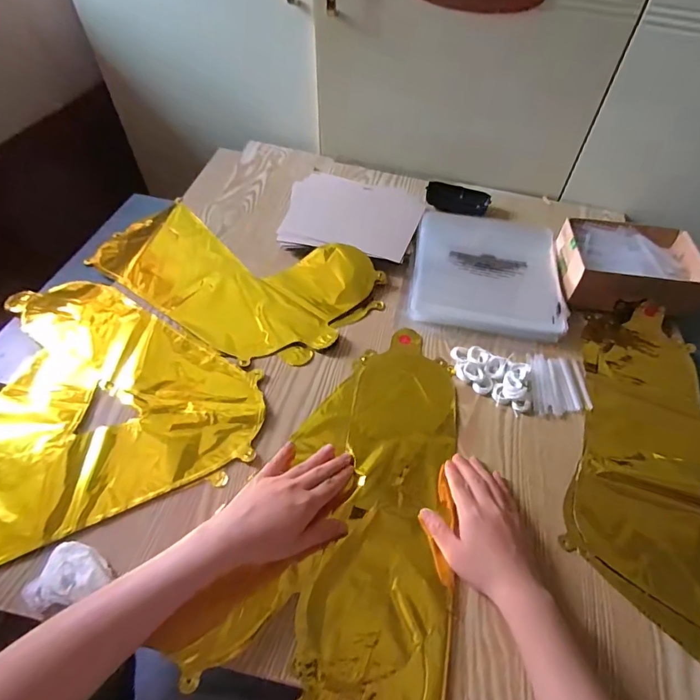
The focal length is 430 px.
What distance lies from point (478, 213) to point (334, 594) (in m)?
0.64

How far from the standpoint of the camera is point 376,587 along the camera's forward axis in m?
0.39

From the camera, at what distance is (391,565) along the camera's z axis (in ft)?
1.33

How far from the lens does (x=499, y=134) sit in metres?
0.81

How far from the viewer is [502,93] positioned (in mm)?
771

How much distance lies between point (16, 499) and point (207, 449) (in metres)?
0.18

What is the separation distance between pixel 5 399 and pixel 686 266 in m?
0.92

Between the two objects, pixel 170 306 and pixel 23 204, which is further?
pixel 23 204

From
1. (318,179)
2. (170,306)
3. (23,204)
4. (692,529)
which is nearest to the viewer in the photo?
(692,529)

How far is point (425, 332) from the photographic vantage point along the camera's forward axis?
0.60 meters

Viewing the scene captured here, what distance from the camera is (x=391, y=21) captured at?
73.2cm

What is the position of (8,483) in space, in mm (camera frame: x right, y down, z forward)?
(-347, 138, 458)

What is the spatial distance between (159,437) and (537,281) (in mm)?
543

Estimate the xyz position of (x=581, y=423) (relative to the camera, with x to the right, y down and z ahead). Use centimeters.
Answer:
(28.2, 9.0, 50.8)

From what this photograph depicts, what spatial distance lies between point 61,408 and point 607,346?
702 mm

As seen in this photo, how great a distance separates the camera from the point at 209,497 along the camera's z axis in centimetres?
45.3

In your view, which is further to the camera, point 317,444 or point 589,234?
point 589,234

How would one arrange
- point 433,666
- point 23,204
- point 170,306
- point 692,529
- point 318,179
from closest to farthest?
point 433,666, point 692,529, point 170,306, point 318,179, point 23,204

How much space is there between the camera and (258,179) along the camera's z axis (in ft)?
2.71

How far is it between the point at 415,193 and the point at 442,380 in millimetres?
405

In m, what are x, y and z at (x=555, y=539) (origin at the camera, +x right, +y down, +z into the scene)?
(0.212, 0.196, 0.424)

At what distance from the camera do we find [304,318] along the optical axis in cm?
60.5

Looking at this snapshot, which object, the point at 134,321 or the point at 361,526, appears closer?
the point at 361,526
